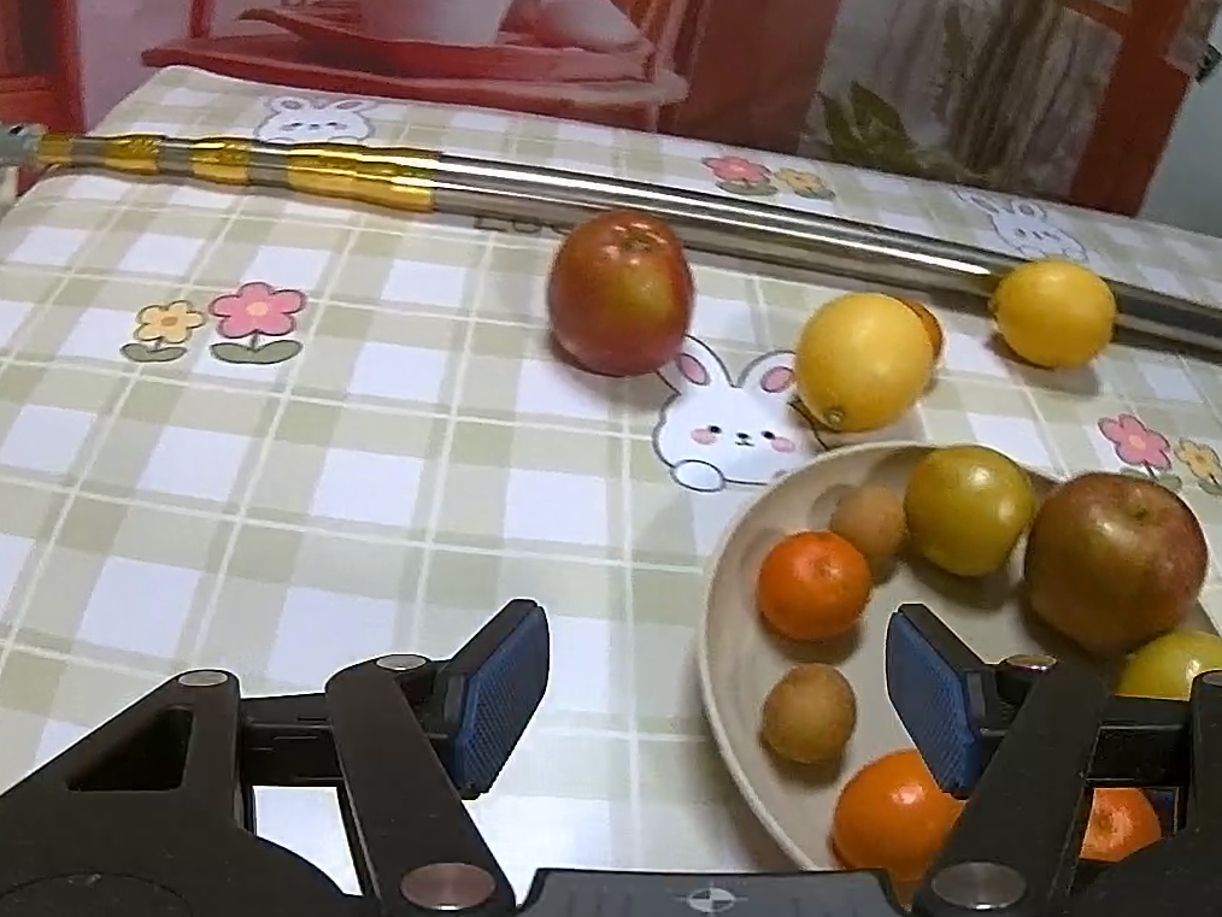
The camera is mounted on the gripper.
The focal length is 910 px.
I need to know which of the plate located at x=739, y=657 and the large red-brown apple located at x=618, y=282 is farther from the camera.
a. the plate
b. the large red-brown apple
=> b. the large red-brown apple
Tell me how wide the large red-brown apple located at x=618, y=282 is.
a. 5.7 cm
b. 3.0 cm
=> a. 5.7 cm
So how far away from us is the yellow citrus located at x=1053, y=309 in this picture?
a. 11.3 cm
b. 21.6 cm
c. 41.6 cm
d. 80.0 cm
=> c. 41.6 cm
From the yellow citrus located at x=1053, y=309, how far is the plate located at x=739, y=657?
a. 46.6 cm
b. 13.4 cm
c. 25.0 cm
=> c. 25.0 cm
